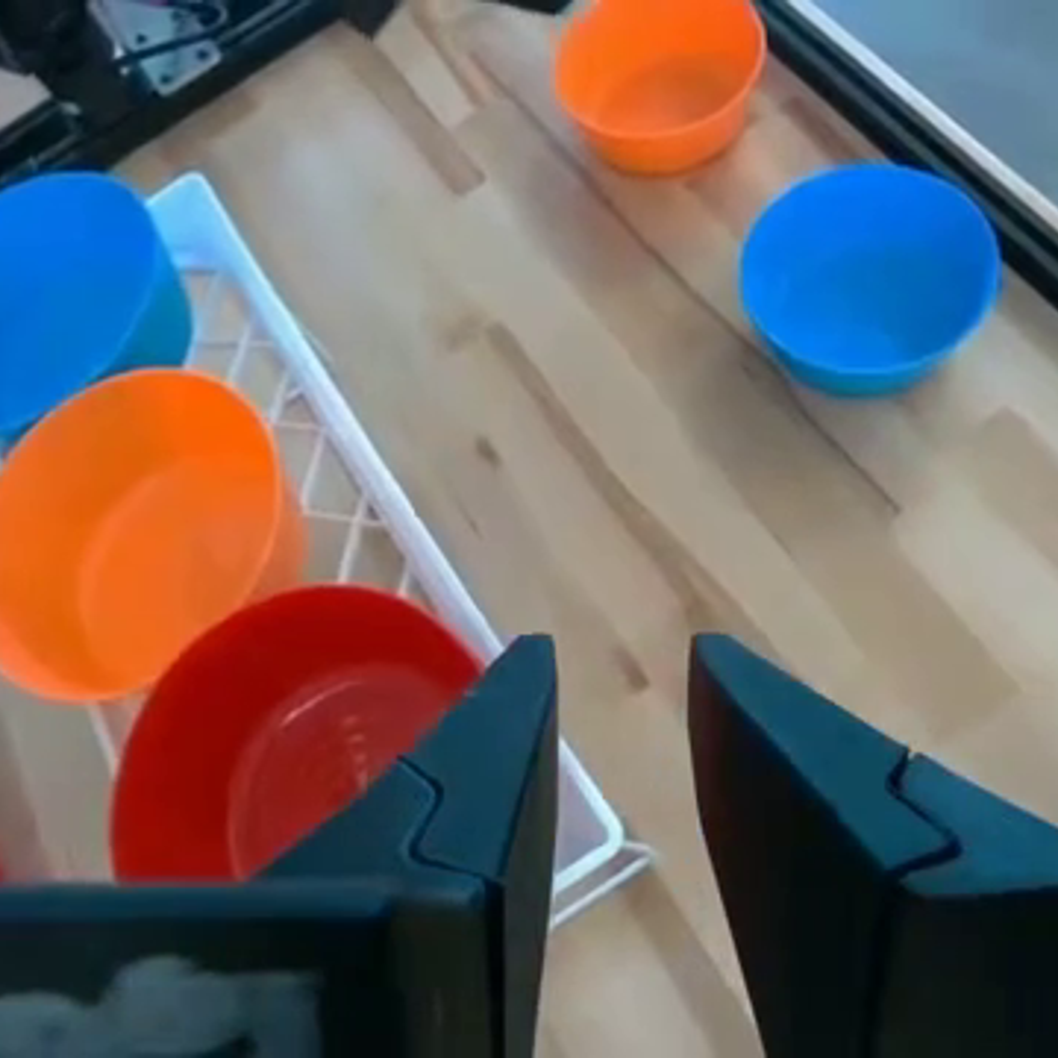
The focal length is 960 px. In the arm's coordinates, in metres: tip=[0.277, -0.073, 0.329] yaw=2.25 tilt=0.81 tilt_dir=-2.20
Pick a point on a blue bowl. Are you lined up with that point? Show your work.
Blue bowl: at (871, 248)
Where the gripper would land if lowered vertically: (789, 874)
Offset right in the picture ≈ 0.071 m
Offset up in the picture ≈ 0.301 m
Picture right, in the arm's axes = (cos(yaw), sin(yaw)) = (cos(2.25), sin(2.25)) = (-0.628, 0.778)
Picture up, in the arm's axes = (-sin(yaw), cos(yaw)) = (-0.778, -0.628)
Move = offset right × picture right + offset up × picture up = 0.071 × (-0.628, 0.778) + 0.301 × (-0.778, -0.628) = (-0.279, -0.134) m
Goal = tip + move = (0.277, -0.073) + (-0.279, -0.134) = (-0.002, -0.207) m
Distance to move = √((-0.279)² + (-0.134)²) = 0.310 m
Lined up (within 0.02 m)? 0.310 ≥ 0.02, so no
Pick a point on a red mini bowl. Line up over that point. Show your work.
Red mini bowl: at (310, 689)
Where the gripper would land if lowered vertically: (789, 874)
Offset right in the picture ≈ -0.141 m
Offset up in the picture ≈ 0.050 m
Picture right, in the arm's axes = (cos(yaw), sin(yaw)) = (cos(2.25), sin(2.25)) = (-0.628, 0.778)
Picture up, in the arm's axes = (-sin(yaw), cos(yaw)) = (-0.778, -0.628)
Move = offset right × picture right + offset up × picture up = -0.141 × (-0.628, 0.778) + 0.050 × (-0.778, -0.628) = (0.050, -0.141) m
Goal = tip + move = (0.277, -0.073) + (0.050, -0.141) = (0.327, -0.214) m
Distance to move = √(0.050² + (-0.141)²) = 0.150 m
Lined up before moving (within 0.02 m)? 0.150 ≥ 0.02, so no
